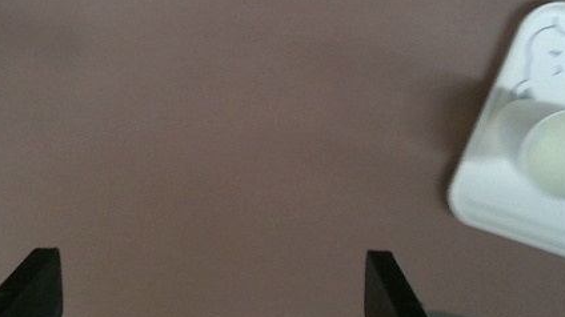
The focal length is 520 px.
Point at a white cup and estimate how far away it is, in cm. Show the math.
Position in the image: (563, 147)
Endpoints: (544, 192), (564, 106)
Size in pixels = √((564 − 544)² + (192 − 106)²) = 88 px
True size ≈ 6.9 cm
Distance = focal length × true size ÷ size in pixels = 520 × 6.9 ÷ 88 = 40.8 cm
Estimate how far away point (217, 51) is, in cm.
48.3
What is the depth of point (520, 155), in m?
0.40
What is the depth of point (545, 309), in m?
0.52
